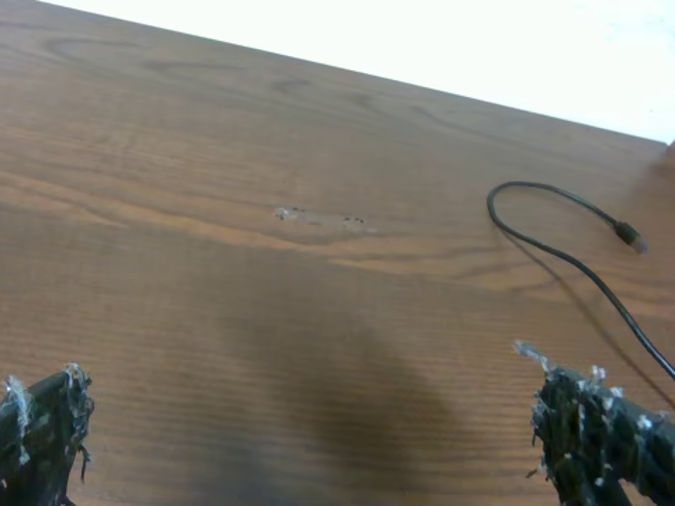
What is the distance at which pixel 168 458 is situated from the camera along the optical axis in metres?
0.21

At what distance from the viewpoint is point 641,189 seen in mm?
546

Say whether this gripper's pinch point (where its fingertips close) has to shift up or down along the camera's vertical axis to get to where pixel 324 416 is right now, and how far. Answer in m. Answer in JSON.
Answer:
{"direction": "down", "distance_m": 0.054}

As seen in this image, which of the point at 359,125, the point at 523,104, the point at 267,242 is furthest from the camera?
the point at 523,104

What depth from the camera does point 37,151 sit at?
0.32 meters

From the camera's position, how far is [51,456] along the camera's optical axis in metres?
0.08

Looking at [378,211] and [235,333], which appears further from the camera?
[378,211]

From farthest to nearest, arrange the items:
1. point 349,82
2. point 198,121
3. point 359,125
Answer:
point 349,82 → point 359,125 → point 198,121

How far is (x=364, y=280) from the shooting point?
325 mm

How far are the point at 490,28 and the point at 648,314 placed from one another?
361mm

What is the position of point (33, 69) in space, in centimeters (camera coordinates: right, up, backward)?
(-28.1, 17.0, -39.7)

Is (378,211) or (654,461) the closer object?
(654,461)

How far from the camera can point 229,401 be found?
0.23m

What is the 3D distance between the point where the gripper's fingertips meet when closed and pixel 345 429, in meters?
0.16

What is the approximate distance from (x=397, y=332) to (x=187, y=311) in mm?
133

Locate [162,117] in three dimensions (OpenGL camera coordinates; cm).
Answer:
(-15.7, 12.2, -39.7)

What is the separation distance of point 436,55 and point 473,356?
409 mm

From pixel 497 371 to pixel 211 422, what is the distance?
0.18m

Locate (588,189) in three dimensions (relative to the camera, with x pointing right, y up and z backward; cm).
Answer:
(27.0, 6.9, -51.2)

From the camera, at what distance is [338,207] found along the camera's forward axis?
0.37 metres

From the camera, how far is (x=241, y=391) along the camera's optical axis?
0.24 meters

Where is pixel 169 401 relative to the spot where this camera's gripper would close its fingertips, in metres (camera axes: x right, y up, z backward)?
(-0.078, -0.041, -0.131)

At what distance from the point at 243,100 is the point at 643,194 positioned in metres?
0.45

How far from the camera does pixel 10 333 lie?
22.5cm

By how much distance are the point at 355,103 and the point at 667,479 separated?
0.49 metres

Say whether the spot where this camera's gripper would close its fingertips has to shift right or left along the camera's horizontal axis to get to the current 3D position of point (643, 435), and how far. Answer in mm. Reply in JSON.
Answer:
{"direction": "right", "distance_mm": 53}
